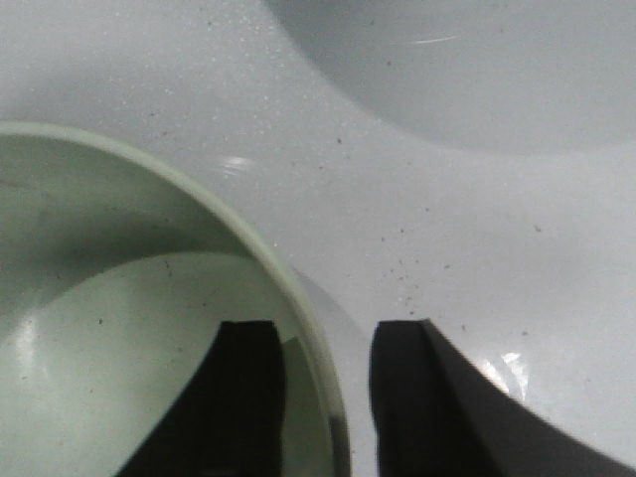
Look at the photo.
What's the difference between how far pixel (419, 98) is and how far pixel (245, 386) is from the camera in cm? 5.6
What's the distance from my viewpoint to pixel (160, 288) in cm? 15.6
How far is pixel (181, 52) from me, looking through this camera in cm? 15.4
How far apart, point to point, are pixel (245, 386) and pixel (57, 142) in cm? 9.8
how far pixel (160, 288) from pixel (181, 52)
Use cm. 7.5
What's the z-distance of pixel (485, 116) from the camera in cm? 14.3
